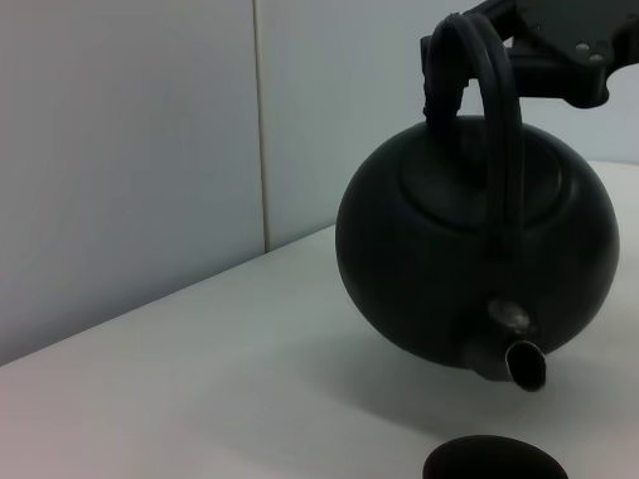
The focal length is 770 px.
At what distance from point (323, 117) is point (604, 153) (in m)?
0.373

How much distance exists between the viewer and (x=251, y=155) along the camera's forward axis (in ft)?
1.836

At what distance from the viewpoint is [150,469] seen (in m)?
0.336

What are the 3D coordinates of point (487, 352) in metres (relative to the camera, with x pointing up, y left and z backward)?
(-0.042, -0.062, -0.287)

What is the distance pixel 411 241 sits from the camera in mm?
308

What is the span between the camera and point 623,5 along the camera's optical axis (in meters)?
0.316

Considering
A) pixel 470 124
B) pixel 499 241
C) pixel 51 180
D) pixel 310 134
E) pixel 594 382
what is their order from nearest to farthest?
1. pixel 499 241
2. pixel 470 124
3. pixel 594 382
4. pixel 51 180
5. pixel 310 134

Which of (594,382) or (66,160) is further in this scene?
(66,160)

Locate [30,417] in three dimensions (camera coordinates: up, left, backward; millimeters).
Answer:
(-87, 141, -380)

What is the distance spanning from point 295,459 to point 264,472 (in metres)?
0.016

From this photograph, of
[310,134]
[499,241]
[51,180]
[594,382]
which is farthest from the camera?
[310,134]

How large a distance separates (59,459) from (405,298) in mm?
171

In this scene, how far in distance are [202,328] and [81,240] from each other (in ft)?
0.298

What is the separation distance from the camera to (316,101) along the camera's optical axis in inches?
23.70

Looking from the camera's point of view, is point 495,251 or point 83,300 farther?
point 83,300

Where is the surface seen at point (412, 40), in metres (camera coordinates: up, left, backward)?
(0.177, -0.083, -0.682)

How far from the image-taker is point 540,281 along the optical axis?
0.978 feet

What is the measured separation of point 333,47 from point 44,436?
36.8cm

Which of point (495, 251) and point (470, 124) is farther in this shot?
point (470, 124)

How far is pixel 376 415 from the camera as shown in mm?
371

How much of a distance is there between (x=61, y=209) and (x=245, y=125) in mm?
152

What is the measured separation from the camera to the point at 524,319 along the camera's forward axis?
0.285 meters

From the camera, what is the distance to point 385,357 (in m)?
0.424
